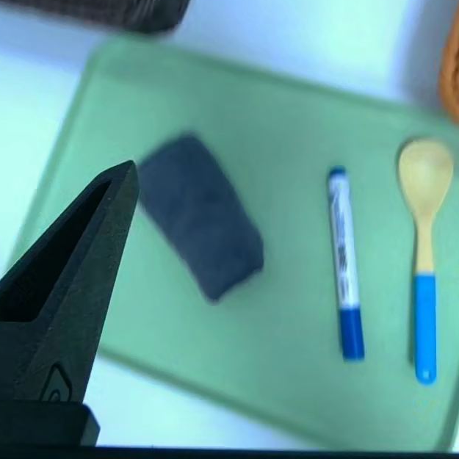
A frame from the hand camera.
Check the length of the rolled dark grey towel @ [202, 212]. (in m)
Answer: 0.121 m.
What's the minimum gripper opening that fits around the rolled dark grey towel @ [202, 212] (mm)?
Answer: 64 mm.
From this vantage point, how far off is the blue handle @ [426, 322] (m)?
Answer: 0.344 m.
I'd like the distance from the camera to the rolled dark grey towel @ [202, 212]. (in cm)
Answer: 35.2 cm.
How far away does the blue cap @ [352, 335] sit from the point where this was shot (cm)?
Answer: 35.2 cm.
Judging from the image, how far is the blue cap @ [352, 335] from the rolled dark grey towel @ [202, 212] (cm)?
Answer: 14.3 cm.
